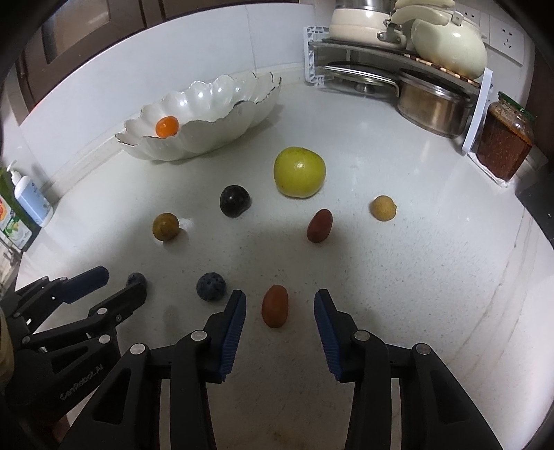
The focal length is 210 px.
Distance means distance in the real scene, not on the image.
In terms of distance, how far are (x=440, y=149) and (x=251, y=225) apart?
1.060 ft

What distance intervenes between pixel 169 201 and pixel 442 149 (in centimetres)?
41.3

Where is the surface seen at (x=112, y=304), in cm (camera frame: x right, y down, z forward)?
(-10.9, 4.3, 10.2)

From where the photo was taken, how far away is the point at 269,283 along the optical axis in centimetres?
15.9

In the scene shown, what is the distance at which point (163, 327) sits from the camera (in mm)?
142

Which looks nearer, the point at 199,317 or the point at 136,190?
the point at 199,317

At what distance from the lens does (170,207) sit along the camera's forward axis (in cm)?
22.0

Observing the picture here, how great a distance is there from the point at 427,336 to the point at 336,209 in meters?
0.138

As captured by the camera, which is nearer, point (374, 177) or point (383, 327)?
point (383, 327)

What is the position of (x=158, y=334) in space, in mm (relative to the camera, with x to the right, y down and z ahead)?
(-98, 78, 139)

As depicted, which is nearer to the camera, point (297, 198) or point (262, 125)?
point (297, 198)

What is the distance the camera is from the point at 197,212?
0.688 ft

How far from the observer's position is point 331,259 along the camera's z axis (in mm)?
165

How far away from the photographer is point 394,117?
1.045 ft

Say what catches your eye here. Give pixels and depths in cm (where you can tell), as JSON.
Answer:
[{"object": "white counter", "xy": [416, 277], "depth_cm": 14.7}, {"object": "rack", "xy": [398, 59]}, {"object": "black plum", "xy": [234, 201], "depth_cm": 18.6}, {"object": "green round fruit", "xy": [300, 172], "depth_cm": 17.5}, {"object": "reddish-brown oval fruit", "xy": [274, 305], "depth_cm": 13.5}, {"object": "small tan fruit", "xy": [383, 207], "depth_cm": 17.1}]

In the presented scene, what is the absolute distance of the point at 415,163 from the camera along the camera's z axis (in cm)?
23.2

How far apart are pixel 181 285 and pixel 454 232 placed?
26.7cm

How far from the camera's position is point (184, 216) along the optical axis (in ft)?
0.685
